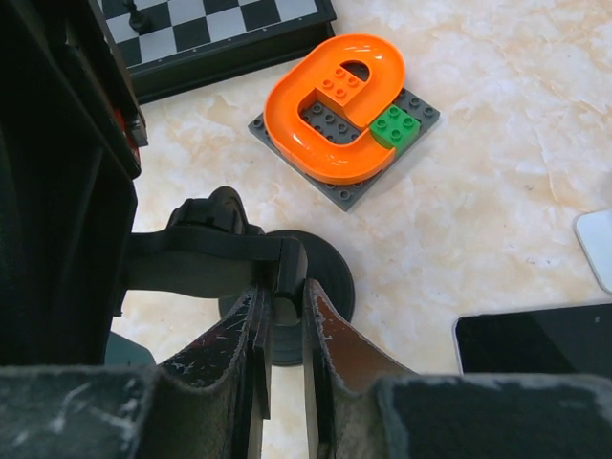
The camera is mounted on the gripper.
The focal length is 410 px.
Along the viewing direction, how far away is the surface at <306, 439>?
31 cm
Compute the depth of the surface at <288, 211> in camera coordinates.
37 cm
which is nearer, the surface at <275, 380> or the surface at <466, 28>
the surface at <275, 380>
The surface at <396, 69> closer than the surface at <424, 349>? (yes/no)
no
